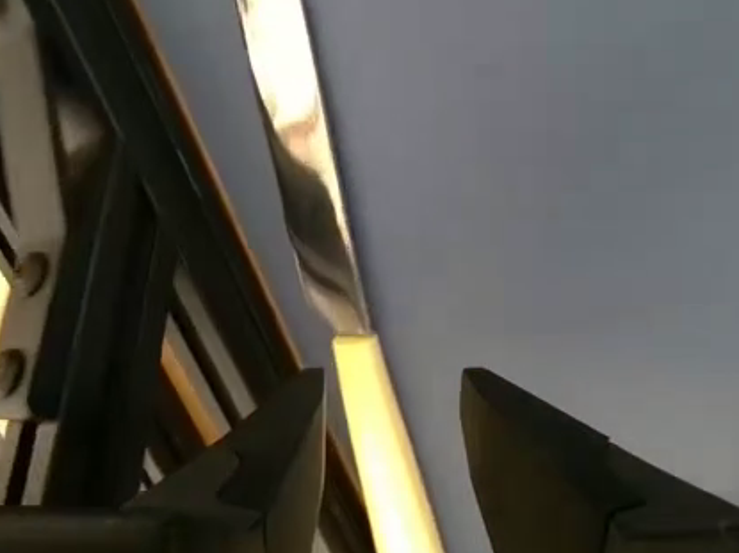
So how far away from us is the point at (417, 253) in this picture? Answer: About 12.2 cm from the camera.
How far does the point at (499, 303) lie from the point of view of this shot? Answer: 12.1 cm, roughly.
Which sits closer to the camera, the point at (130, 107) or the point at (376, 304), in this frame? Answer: The point at (130, 107), by the look of it.
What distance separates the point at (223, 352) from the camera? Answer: 12.5 cm.
